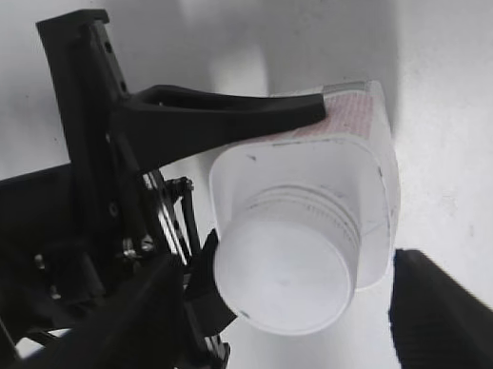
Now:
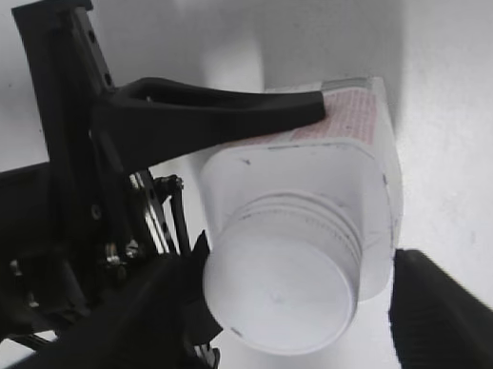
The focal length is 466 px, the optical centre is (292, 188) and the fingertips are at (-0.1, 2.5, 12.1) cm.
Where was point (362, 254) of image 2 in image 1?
[360, 240]
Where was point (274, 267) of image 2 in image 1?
[279, 251]
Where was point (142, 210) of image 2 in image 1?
[155, 209]
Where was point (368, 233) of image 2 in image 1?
[366, 221]
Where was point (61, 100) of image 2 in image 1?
[80, 104]
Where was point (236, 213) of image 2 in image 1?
[244, 203]
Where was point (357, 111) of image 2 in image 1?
[355, 111]
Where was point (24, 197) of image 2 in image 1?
[44, 192]
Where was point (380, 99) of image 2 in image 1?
[377, 101]
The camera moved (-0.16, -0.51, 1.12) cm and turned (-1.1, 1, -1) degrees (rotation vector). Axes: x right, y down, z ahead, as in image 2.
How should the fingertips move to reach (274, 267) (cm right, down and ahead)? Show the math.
Match in image 1: (279, 251)
Lens distortion: small
Corrected for the turn = (279, 251) rotated by (1.1, -1, 1) degrees = (270, 242)
Shift in y = 242 − 267 = -25 px
Pixels from centre = 242 − 188 = 54 px
Depth = (focal length × move down − pixels from centre × move ahead) / shift = (466 × (-0.51) − 54 × 1.12) / (-25) = (-237.66 − 60.48) / (-25) = -298.14 / (-25) = 11.9 cm
Right of the camera = (x − centre x) × depth / focal length = (274 − 292) × 11.9 / 466 = -0.5 cm
Down from the camera = (y − centre y) × depth / focal length = (267 − 188) × 11.9 / 466 = 2.0 cm
Offset = (right, down, depth) − fingertips = (-0.5, 2.0, 11.9) − (-0.1, 2.5, 12.1) = (-0.4, -0.5, -0.2) cm
Between the fingers? yes
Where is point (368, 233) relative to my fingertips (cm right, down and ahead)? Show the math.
Match in image 1: (366, 221)
Lens distortion: small
Corrected for the turn = (366, 221) rotated by (1.1, -1, 1) degrees = (357, 213)
Shift in y = 213 − 233 = -20 px
Pixels from centre = 213 − 188 = 25 px
Depth = (focal length × move down − pixels from centre × move ahead) / shift = (466 × (-0.51) − 25 × 1.12) / (-20) = (-237.66 − 28) / (-20) = -265.66 / (-20) = 13.3 cm
Right of the camera = (x − centre x) × depth / focal length = (368 − 292) × 13.3 / 466 = 2.2 cm
Down from the camera = (y − centre y) × depth / focal length = (233 − 188) × 13.3 / 466 = 1.3 cm
Offset = (right, down, depth) − fingertips = (2.2, 1.3, 13.3) − (-0.1, 2.5, 12.1) = (2.3, -1.2, 1.2) cm
Between the fingers? no
